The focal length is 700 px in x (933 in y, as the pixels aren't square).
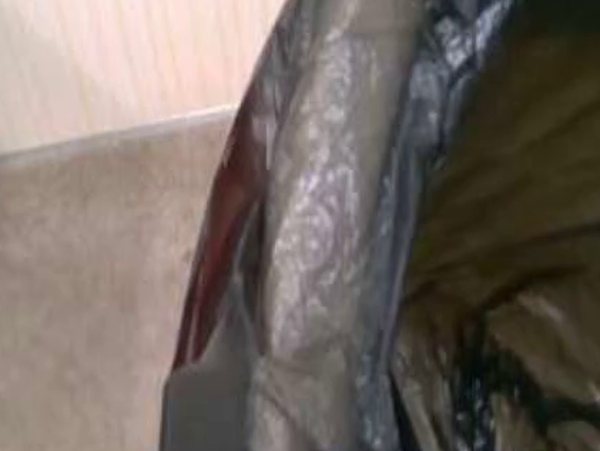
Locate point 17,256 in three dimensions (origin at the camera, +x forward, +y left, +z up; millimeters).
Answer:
(787, 332, -26)

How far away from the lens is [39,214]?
82.8 cm

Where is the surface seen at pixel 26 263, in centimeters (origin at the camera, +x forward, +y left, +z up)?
(78.0, 31.9, -3.2)

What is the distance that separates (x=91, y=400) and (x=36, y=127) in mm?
334

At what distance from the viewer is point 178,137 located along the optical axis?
889 mm

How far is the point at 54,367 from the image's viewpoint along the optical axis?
689 millimetres

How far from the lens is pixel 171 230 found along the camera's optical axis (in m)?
0.793

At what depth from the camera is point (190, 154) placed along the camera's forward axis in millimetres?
868

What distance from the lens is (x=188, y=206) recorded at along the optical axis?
0.817m

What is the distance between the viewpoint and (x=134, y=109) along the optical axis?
87.5 centimetres

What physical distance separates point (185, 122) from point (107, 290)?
0.221 m

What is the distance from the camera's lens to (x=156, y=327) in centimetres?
71.1

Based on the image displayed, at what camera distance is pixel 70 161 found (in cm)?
88.1

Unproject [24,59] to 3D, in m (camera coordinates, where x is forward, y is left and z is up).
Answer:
(0.818, 0.330, 0.150)
